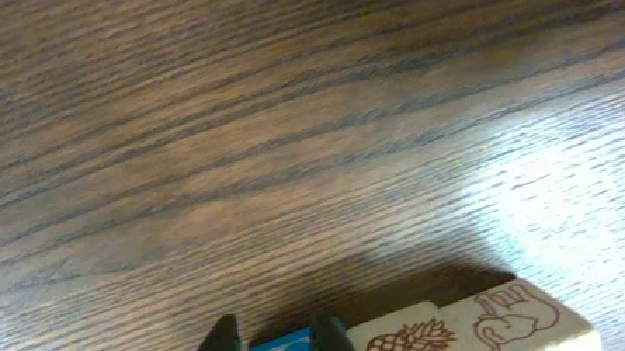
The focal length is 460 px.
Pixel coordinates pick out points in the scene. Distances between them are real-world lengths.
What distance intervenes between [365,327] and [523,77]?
8.7 cm

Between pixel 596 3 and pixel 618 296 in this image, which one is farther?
pixel 618 296

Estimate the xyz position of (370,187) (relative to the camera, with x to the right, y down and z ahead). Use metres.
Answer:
(0.016, 0.003, 0.132)

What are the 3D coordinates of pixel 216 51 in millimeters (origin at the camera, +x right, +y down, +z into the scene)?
(-24, -31, 112)

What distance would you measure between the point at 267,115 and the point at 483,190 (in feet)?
0.229

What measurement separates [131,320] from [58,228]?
33 millimetres

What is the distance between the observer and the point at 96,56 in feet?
0.346

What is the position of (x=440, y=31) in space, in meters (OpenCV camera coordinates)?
(0.034, -0.039, 0.126)

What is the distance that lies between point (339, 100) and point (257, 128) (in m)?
0.023

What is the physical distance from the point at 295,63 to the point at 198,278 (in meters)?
0.064

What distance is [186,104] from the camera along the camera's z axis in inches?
4.47

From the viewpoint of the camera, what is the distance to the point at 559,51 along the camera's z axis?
0.447ft

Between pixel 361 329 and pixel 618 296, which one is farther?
pixel 618 296

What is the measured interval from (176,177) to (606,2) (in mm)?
131

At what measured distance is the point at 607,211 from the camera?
0.155m

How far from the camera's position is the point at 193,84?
0.370 ft

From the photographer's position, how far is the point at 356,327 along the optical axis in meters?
0.141

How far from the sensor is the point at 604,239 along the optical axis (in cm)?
15.8

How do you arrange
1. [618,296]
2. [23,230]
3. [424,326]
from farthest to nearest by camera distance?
1. [618,296]
2. [424,326]
3. [23,230]

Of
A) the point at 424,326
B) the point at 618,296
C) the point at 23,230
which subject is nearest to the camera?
the point at 23,230

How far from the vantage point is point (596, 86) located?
142mm

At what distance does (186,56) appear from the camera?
0.111m

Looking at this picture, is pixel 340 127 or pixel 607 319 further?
pixel 607 319
